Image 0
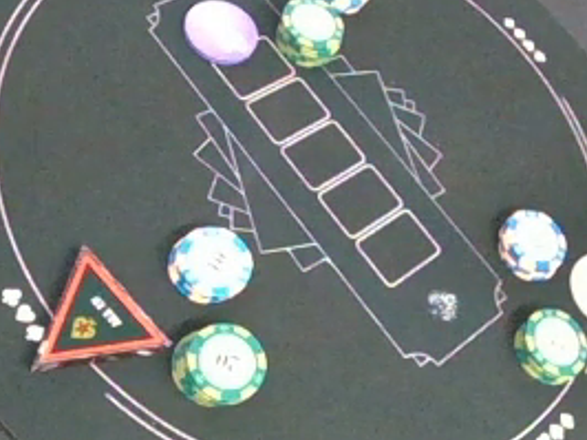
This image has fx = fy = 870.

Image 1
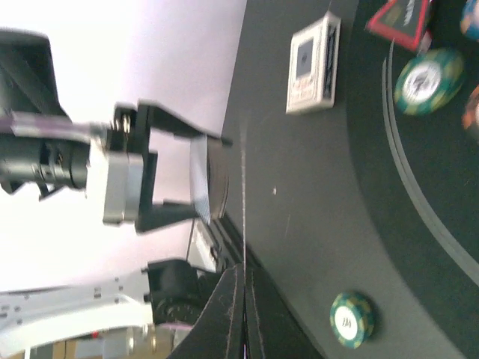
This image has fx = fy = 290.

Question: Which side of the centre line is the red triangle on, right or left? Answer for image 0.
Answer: Left

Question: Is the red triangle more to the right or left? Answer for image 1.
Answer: Right

